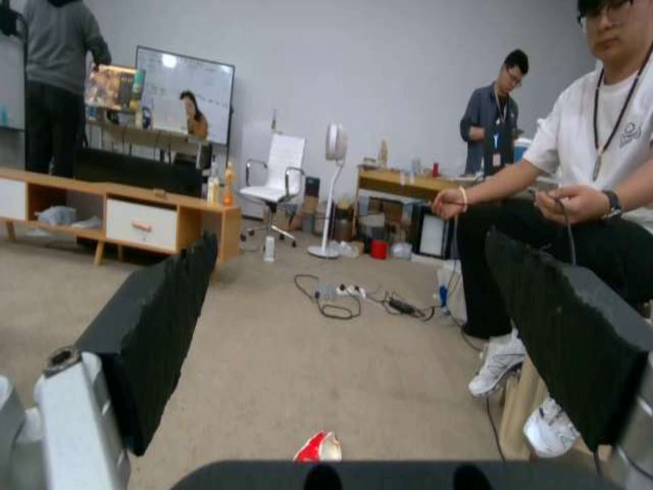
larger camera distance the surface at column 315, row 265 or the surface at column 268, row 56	The surface at column 268, row 56
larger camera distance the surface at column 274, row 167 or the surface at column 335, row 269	The surface at column 274, row 167
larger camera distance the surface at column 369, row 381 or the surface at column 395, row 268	The surface at column 395, row 268
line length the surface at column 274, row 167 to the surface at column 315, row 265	3.7 feet
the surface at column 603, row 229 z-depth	2.7 feet
